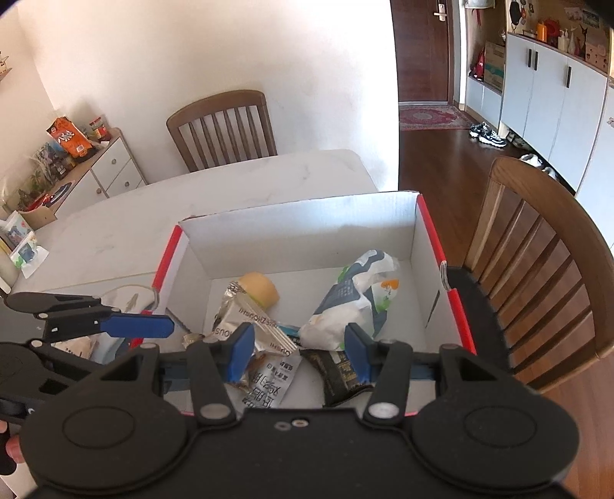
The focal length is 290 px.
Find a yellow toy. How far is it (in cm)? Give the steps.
Pixel: (263, 293)
Edge pixels: (246, 273), (275, 305)
Size in the image = √((275 − 246)² + (305 − 273)²) = 43 px
True size ≈ 4.8 cm
Distance = focal length × true size / size in the image = 290 × 4.8 / 43 = 32.4 cm
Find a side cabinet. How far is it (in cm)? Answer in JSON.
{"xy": [84, 169], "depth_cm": 88.6}
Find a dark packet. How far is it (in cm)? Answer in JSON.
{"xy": [341, 372], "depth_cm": 24.9}
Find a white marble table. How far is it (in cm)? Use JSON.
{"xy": [230, 191], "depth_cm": 53.2}
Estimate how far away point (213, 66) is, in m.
0.91
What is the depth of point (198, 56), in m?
0.87
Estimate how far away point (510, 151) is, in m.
1.71
